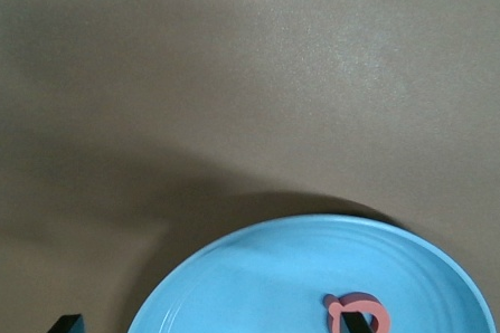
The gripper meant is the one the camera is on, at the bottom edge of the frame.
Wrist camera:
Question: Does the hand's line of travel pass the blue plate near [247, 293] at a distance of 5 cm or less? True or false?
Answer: true

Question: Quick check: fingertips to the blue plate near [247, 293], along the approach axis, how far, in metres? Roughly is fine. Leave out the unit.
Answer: 0.06

